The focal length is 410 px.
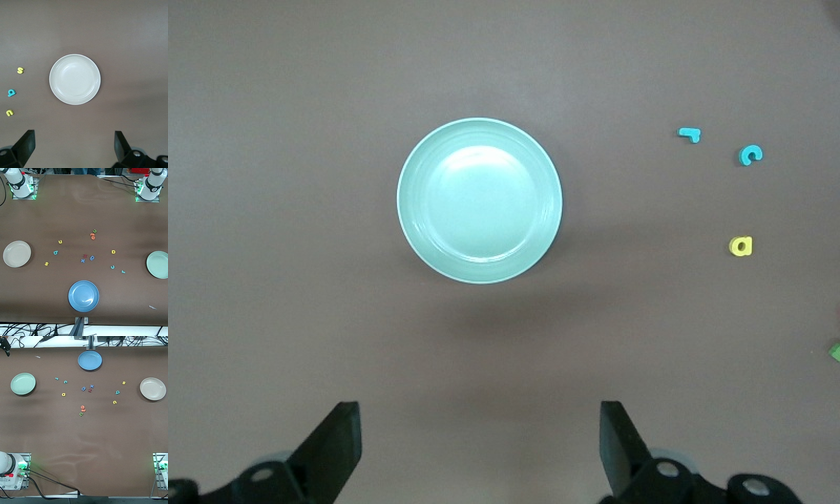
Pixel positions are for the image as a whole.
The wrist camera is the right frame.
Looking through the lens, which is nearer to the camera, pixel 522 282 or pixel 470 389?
pixel 522 282

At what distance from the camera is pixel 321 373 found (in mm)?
564

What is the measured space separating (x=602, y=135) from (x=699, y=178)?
13.3 centimetres

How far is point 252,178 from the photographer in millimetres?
508

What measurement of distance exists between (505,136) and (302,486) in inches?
16.80

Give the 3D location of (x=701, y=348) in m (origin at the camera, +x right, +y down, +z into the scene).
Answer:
(0.261, 0.123, 0.545)

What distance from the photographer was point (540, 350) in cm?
55.0

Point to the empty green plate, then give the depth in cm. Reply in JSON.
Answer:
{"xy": [479, 201], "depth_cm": 50.4}

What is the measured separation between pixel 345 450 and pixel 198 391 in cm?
59.8

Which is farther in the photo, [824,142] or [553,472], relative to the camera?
[553,472]

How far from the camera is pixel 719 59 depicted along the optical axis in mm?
468

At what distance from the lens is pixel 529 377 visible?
559mm

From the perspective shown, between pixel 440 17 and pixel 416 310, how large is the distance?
359 millimetres

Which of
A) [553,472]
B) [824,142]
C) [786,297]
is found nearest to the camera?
[824,142]

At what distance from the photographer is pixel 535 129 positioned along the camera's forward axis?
0.489 meters

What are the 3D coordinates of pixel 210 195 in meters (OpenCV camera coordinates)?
(-0.379, -0.078, 0.514)

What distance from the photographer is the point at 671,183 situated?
1.639 ft

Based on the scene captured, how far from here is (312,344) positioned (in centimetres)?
55.5
